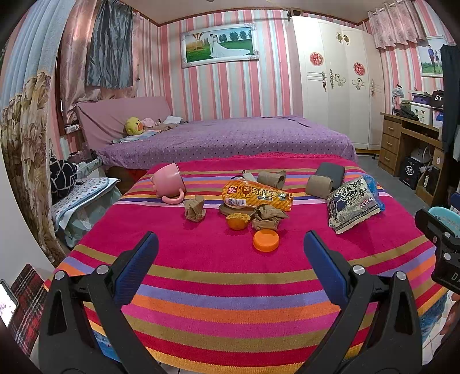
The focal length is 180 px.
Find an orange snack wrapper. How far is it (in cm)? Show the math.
Location: (238, 192)
Edge pixels: (222, 192), (292, 196)
Span in the image = sqrt((292 - 222)^2 + (196 - 192)^2) = 70 px
Real span ≈ 14.7 cm
Distance from the camera = focal length * real span / span in the image = 180 * 14.7 / 70 = 37.8 cm
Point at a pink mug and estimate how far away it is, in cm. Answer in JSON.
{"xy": [168, 182], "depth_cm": 38.8}
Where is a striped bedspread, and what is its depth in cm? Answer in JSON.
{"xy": [214, 305], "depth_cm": 17.0}
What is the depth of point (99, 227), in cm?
30.1
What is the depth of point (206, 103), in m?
2.866
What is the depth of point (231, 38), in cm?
229.0
